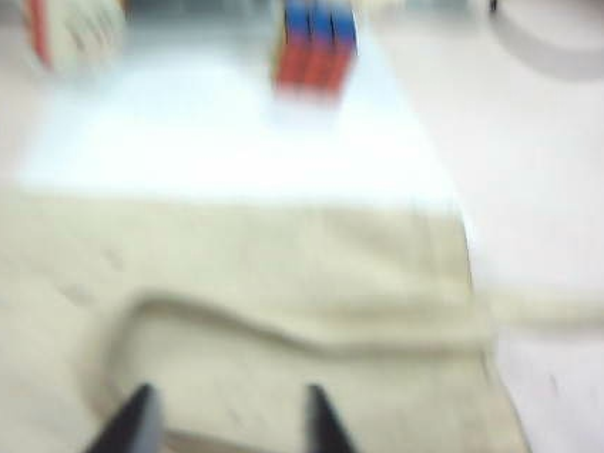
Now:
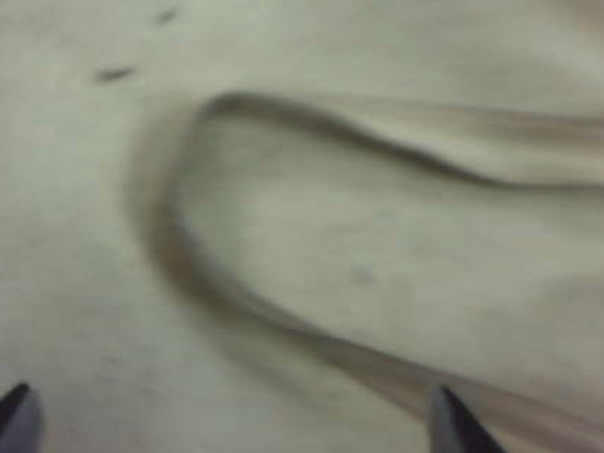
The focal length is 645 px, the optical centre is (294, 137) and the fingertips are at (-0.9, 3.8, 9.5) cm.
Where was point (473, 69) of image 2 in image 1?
[307, 280]
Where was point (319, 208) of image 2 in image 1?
[207, 371]
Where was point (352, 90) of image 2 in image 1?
[229, 296]
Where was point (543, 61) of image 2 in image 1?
[352, 275]
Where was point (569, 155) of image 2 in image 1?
[372, 328]
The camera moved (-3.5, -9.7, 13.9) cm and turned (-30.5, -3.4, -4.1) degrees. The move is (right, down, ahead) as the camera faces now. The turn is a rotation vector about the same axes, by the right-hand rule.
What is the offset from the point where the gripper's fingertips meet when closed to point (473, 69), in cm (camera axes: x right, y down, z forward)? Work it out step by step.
Same point in image 1: (307, 280)
Lens distortion: small
Without the rotation = (307, 280) rotated by (30.5, 3.4, 4.1) degrees = (349, -70)
Disparity in y = -70 − 69 = -139 px
Pixels from centre = -70 − 137 = -207 px
Depth = (focal length × move down − pixels from centre × move ahead) / disparity = (645 × (-9.7) − (-207) × 13.9) / (-139) = (-6256.5 − (-2877.3)) / (-139) = -3379.2 / (-139) = 24.3 cm
Right of the camera = (x − centre x) × depth / focal length = (473 − 294) × 24.3 / 645 = 6.7 cm
Down from the camera = (y − centre y) × depth / focal length = (69 − 137) × 24.3 / 645 = -2.6 cm
From the fingertips = (right, down, depth) − fingertips = (6.7, -2.6, 24.3) − (-0.9, 3.8, 9.5) = (7.6, -6.4, 14.8) cm
Between the fingers? no
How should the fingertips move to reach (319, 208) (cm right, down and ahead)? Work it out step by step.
Same point in image 1: (207, 371)
Lens distortion: small
Without the rotation = (207, 371) rotated by (30.5, 3.4, 4.1) degrees = (246, 11)
Disparity in y = 11 − 208 = -197 px
Pixels from centre = 11 − 137 = -126 px
Depth = (focal length × move down − pixels from centre × move ahead) / disparity = (645 × (-9.7) − (-126) × 13.9) / (-197) = (-6256.5 − (-1751.4)) / (-197) = -4505.1 / (-197) = 22.9 cm
Right of the camera = (x − centre x) × depth / focal length = (319 − 294) × 22.9 / 645 = 0.9 cm
Down from the camera = (y − centre y) × depth / focal length = (208 − 137) × 22.9 / 645 = 2.5 cm
From the fingertips = (right, down, depth) − fingertips = (0.9, 2.5, 22.9) − (-0.9, 3.8, 9.5) = (1.8, -1.3, 13.4) cm
Between the fingers? no
